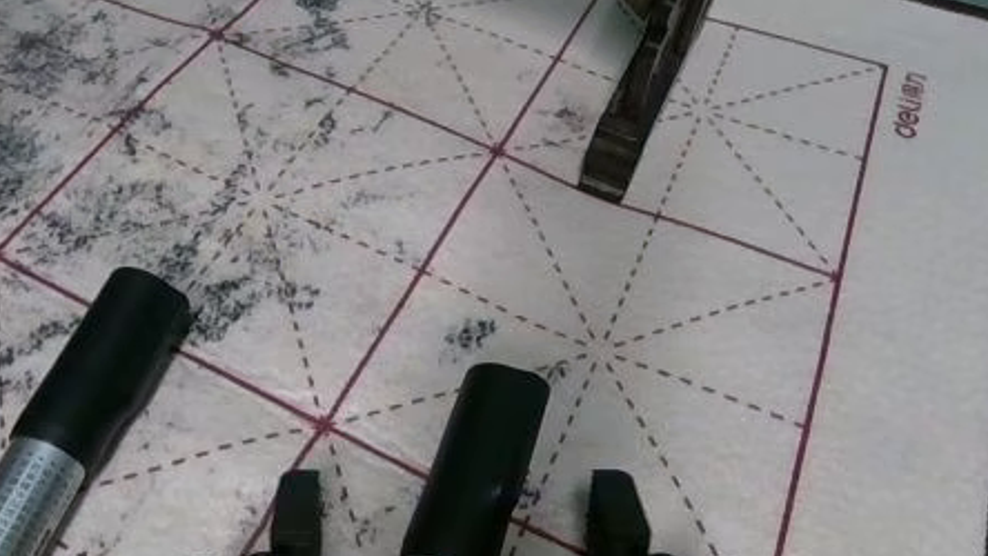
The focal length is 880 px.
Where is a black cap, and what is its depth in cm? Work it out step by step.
Pixel: (492, 432)
Opposite edges: (437, 453), (521, 484)
Size in the image = sqrt((521 - 437)**2 + (484 - 453)**2) = 90 px
Physical size ~ 1.8 cm
Distance from the camera = focal length * physical size / size in the image = 880 * 1.8 / 90 = 17.6 cm
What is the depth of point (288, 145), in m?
0.254
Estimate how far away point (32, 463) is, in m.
0.174
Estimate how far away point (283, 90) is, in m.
0.269
